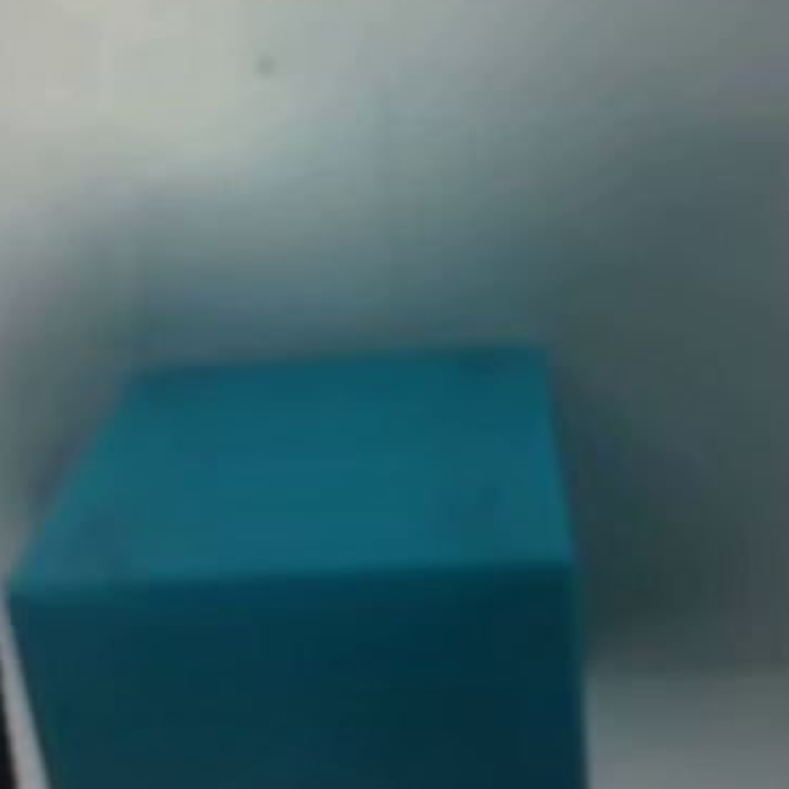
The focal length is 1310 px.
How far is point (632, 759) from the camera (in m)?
0.131
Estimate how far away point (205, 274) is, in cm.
11.4
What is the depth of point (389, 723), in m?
0.094
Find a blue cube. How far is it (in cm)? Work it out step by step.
Pixel: (313, 587)
Edge pixels: (13, 632), (577, 603)
Size in pixels = sqrt((577 - 13)**2 + (632 - 603)**2) = 565 px
True size ~ 3.9 cm
Distance = focal length * true size / size in pixels = 1310 * 3.9 / 565 = 9.0 cm
